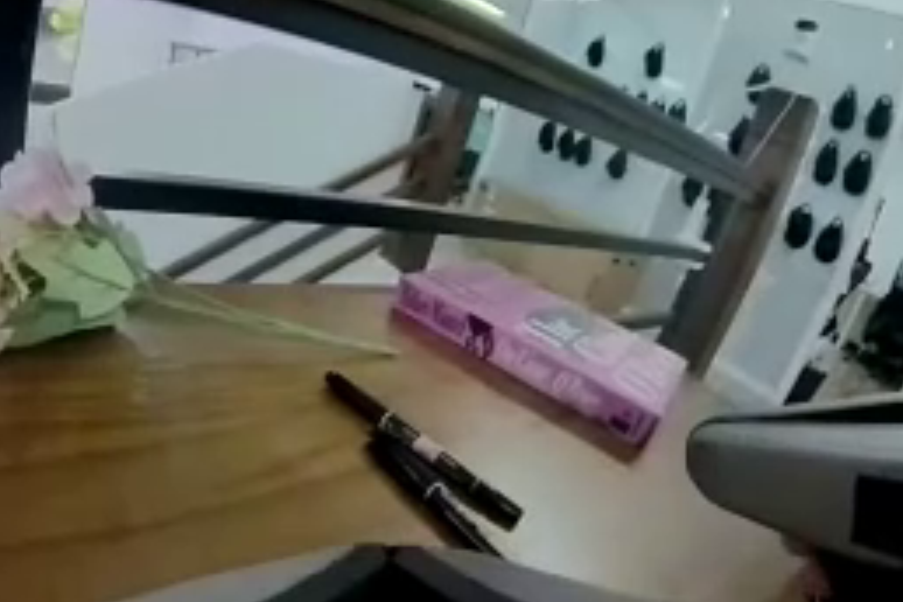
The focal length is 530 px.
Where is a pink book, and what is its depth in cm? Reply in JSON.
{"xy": [579, 358], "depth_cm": 39.9}
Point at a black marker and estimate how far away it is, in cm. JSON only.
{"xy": [348, 390], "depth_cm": 31.8}
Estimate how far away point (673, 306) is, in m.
1.273
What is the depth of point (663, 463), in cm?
34.0
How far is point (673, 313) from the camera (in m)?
1.275
